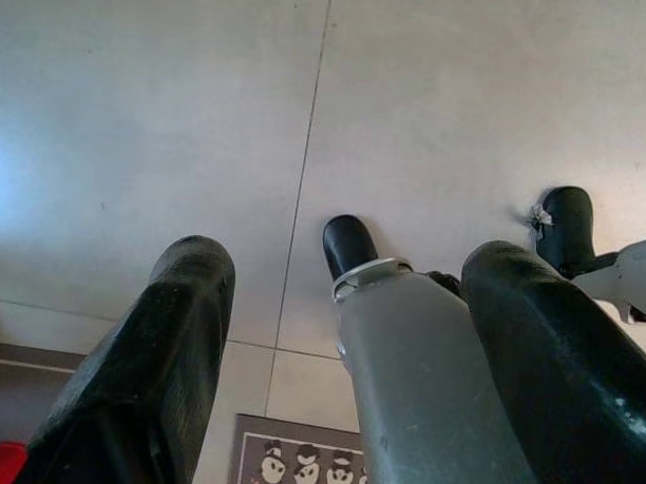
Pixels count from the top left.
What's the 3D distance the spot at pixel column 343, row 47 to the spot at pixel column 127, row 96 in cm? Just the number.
30.9
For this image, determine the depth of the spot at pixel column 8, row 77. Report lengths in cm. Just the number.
60.6
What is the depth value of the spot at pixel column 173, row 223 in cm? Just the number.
61.9
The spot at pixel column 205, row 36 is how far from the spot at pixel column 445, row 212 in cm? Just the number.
41.4
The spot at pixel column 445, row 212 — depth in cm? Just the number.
60.6
